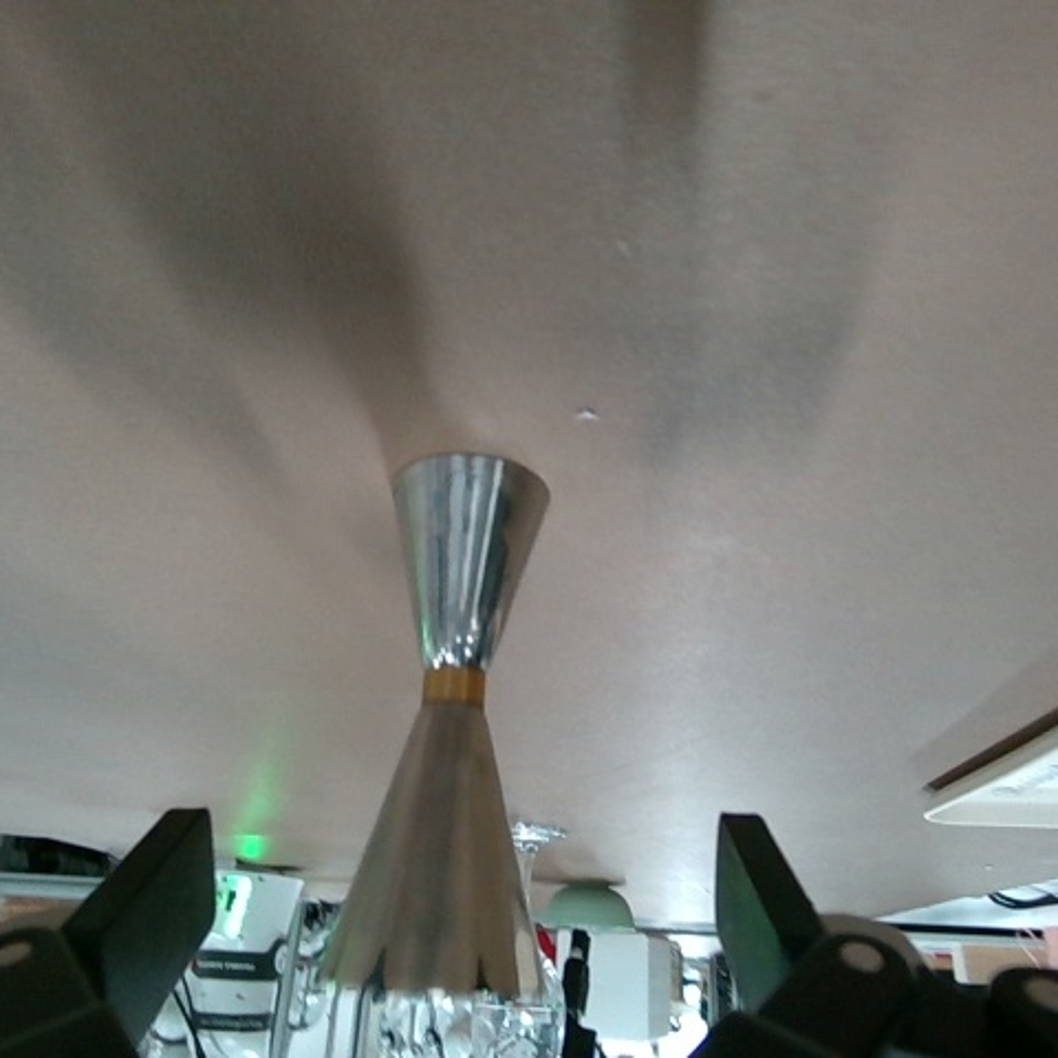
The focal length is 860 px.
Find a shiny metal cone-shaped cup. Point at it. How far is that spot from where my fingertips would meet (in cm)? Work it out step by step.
Where the fingertips would meet: at (464, 861), depth ≈ 16.4 cm
Shiny metal cone-shaped cup: at (435, 920), depth ≈ 15.8 cm
Ahead = object depth − fingertip depth = 15.8 − 16.4 = -0.6 cm
Right of the fingertips ≈ -0.5 cm
Down from the fingertips ≈ 0.8 cm
Straight-line distance = √(ahead² + right² + down²) = √((-0.6)² + (-0.5)² + 0.8²) = 1.1 cm
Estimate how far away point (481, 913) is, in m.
0.16
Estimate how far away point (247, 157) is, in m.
0.13
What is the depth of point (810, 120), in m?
0.12
